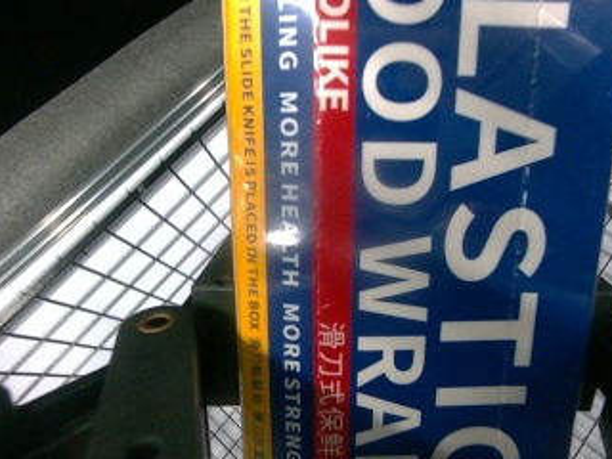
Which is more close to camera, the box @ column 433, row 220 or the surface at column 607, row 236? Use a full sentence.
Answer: Between the surface at column 607, row 236 and the box @ column 433, row 220, the nearer to the camera turns out to be the box @ column 433, row 220.
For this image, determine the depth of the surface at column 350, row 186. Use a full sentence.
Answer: In this image, the depth of the surface at column 350, row 186 is roughly 49 mm.
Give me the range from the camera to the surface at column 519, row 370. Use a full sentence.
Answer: The distance between the lens and the surface at column 519, row 370 is 53 mm.
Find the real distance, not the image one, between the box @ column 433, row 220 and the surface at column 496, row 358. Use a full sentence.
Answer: Measured point to point, the box @ column 433, row 220 and the surface at column 496, row 358 are 21 mm apart.
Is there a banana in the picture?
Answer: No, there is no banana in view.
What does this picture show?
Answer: A blue, red and yellow box of plastic food wrap is seen up close in front of dark gripper parts, with a black wire grid over a white surface behind it.
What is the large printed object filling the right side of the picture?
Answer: A box of plastic food wrap
